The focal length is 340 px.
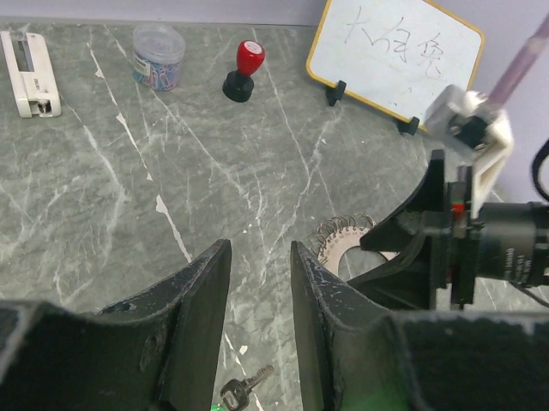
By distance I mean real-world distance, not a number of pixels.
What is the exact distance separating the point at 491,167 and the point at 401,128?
41.2 cm

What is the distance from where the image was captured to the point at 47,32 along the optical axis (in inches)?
15.87

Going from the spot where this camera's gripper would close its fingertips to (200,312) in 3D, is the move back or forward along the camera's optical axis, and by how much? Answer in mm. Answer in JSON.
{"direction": "back", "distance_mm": 53}

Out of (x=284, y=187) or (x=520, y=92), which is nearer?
(x=284, y=187)

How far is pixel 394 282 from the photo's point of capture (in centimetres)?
25.3

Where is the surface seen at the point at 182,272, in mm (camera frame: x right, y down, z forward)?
(-28, 20, 102)

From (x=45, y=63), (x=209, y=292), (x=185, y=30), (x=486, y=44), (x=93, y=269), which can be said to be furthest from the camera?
(x=486, y=44)

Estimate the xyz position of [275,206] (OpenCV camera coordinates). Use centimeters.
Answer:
(0.3, -0.1, 40.2)

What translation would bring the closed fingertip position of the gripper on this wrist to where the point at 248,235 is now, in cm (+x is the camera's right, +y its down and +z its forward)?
(-2.9, 1.2, 21.8)

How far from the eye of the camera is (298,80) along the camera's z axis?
0.553 meters

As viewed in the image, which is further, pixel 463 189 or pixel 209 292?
pixel 463 189

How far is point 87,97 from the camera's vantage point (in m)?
0.379

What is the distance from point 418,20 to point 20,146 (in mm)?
609

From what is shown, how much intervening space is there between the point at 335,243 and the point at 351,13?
0.383 m

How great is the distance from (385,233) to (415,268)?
0.292 feet

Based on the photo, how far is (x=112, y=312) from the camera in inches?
2.76

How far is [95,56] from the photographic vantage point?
413 millimetres

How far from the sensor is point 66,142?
1.119ft

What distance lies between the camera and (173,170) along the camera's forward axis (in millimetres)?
374

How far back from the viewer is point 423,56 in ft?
1.878

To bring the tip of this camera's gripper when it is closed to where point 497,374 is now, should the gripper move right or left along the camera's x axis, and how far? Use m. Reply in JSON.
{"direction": "right", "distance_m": 0.019}

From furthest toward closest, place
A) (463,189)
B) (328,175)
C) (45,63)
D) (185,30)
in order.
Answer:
(185,30), (328,175), (45,63), (463,189)

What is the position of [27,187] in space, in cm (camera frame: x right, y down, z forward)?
(-22.6, -1.9, 30.5)

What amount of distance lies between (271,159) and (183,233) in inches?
6.27

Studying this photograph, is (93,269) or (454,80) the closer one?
(93,269)

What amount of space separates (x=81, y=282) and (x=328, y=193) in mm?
298

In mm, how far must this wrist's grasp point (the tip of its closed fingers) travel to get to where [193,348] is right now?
68
